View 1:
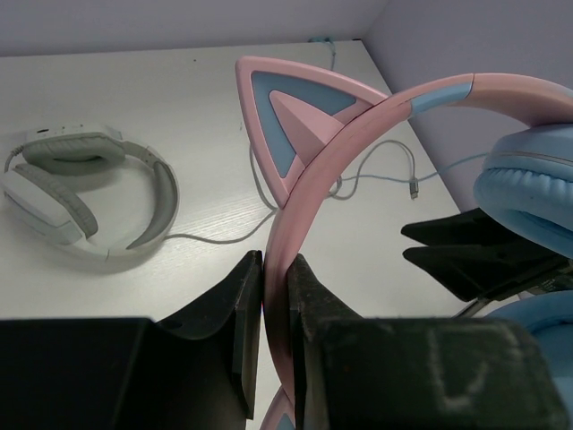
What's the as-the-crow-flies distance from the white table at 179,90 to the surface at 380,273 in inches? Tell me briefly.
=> Looks like 20.0 inches.
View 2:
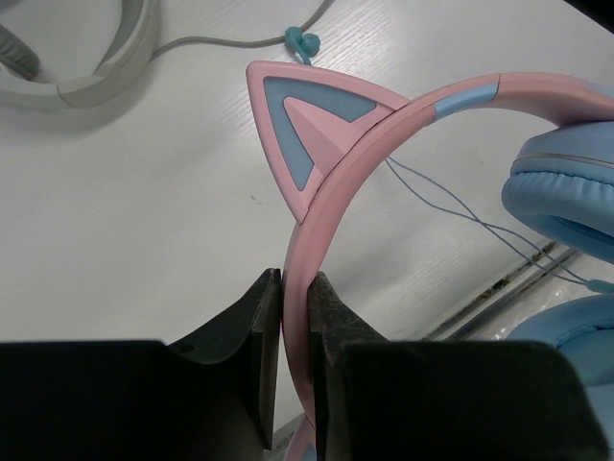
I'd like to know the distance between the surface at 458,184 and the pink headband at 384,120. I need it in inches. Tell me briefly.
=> Straight line: 10.1 inches.
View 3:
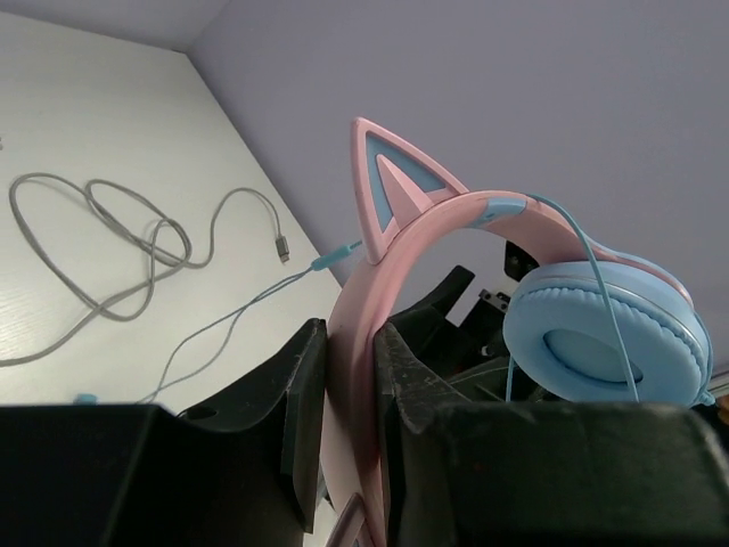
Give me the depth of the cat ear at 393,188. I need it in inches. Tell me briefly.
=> 6.1 inches.
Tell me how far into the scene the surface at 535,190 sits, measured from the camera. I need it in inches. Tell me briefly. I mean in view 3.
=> 29.4 inches, roughly.
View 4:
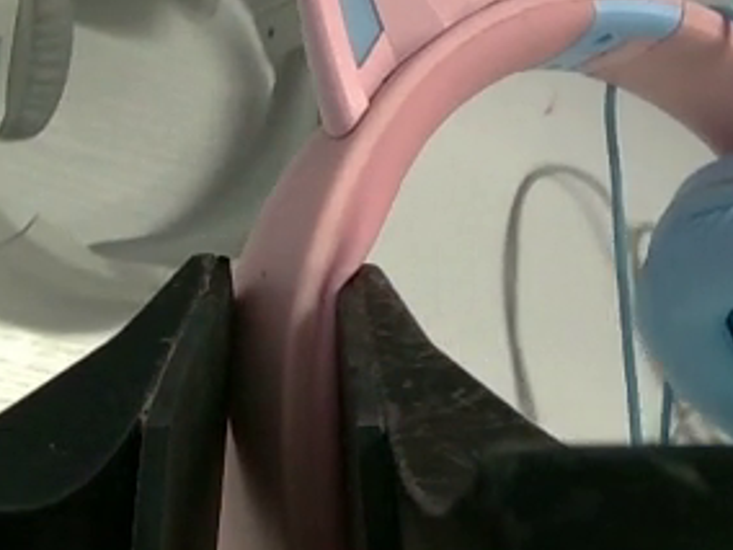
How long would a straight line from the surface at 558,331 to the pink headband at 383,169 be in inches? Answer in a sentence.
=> I get 15.4 inches.
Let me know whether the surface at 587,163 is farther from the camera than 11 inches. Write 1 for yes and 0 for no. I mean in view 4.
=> 1
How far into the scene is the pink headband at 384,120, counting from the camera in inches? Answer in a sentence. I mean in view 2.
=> It's 4.7 inches away.
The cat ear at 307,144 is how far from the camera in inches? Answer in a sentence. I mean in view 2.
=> Its depth is about 4.7 inches.
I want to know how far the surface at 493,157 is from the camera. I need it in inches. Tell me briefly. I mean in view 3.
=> Close to 29.6 inches.
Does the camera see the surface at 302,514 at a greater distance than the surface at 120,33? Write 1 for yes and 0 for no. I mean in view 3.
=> 0
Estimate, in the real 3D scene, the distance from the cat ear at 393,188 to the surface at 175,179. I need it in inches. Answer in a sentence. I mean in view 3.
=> The distance is about 23.2 inches.
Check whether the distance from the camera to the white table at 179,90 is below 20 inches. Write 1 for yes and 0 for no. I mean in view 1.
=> 0
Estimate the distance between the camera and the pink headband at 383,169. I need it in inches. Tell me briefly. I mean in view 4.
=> Close to 5.7 inches.
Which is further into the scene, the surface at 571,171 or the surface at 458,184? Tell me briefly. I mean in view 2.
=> The surface at 458,184, by depth.
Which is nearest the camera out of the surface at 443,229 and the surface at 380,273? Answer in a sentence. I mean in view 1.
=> The surface at 443,229 is closest.
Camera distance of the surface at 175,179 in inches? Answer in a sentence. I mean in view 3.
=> The surface at 175,179 sits about 25.8 inches away.
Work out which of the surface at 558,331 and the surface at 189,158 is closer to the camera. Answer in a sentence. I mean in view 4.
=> The surface at 189,158 is nearer.
